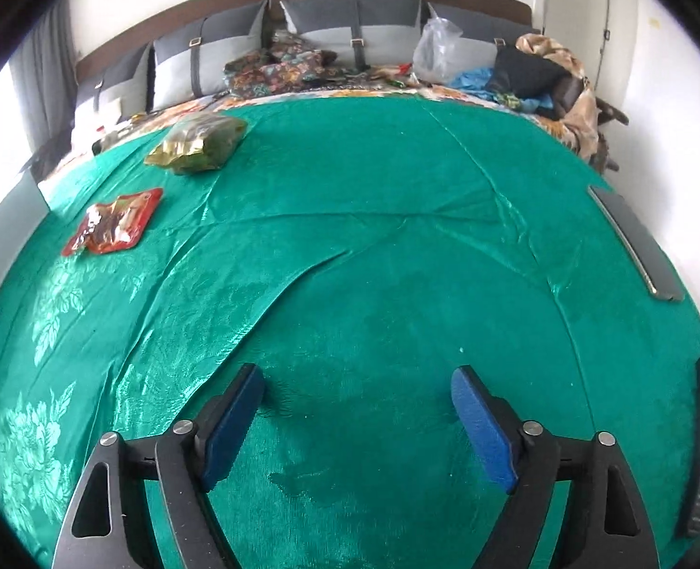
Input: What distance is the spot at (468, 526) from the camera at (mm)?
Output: Roughly 73 mm from the viewpoint.
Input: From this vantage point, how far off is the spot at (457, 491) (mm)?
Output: 84 mm from the camera.
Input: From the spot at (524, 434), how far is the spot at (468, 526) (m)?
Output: About 0.053 m apart.
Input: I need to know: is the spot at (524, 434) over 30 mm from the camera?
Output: Yes.
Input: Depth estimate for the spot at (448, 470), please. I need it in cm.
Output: Maybe 9.0 cm.
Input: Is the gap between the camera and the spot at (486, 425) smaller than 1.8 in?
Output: No.
